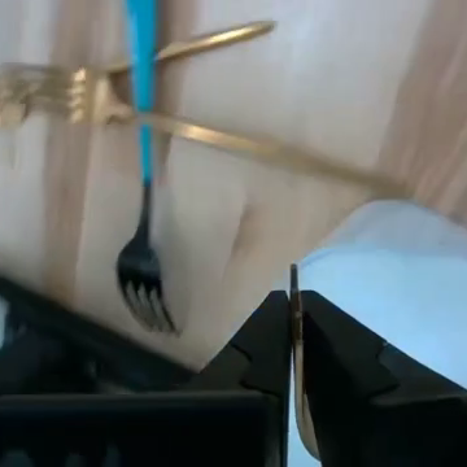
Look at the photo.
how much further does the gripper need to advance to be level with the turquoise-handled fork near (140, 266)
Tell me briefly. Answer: Approximately 9.7 cm.
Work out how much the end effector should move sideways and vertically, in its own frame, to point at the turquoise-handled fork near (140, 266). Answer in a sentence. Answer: You'd move 6.8 cm left and 3.0 cm down.
